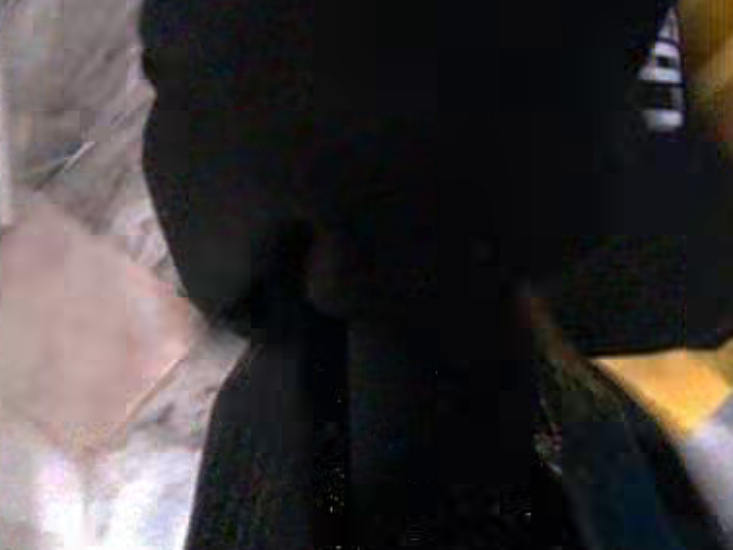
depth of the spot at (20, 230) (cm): 94.6
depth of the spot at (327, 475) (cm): 6.6
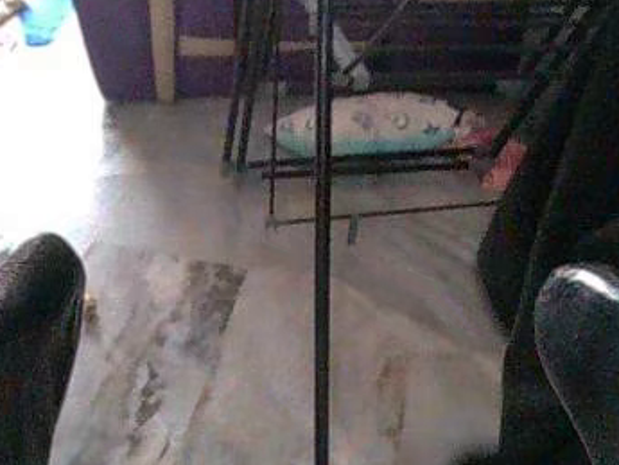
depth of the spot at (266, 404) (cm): 103.8
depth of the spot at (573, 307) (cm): 9.6
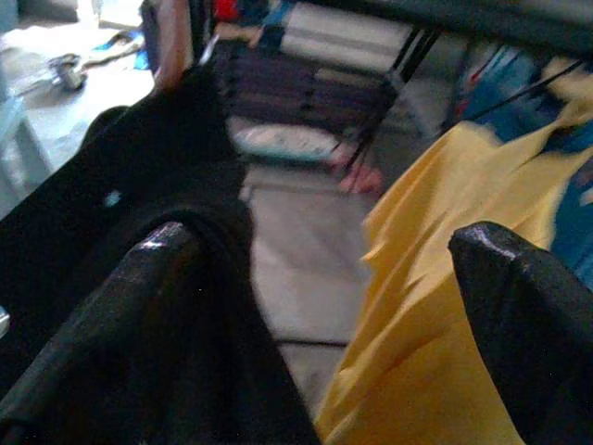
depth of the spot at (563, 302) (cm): 6.3
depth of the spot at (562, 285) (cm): 6.7
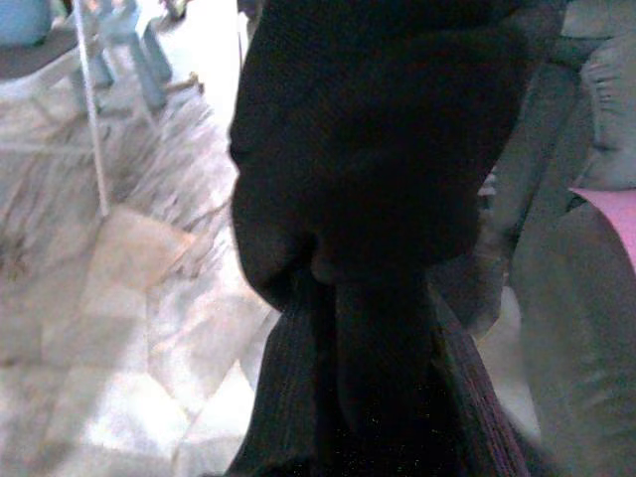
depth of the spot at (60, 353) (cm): 90.2
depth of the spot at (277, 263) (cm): 7.7
